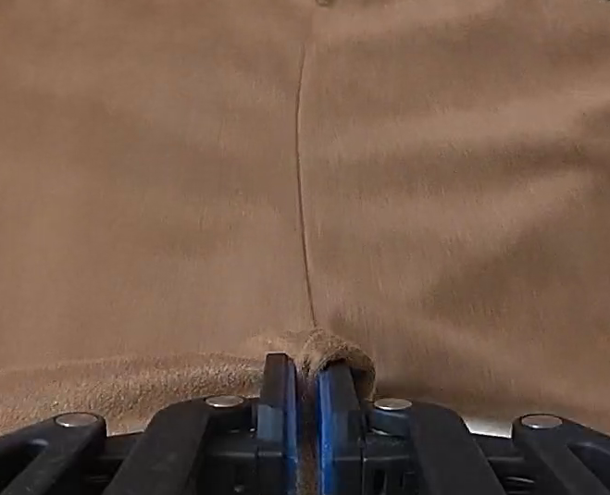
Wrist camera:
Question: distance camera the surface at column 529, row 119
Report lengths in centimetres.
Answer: I'd say 24.4 cm.

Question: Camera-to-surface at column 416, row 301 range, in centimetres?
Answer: It's about 21.8 cm away.

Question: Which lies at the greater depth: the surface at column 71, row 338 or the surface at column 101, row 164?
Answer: The surface at column 101, row 164 is the farther one.

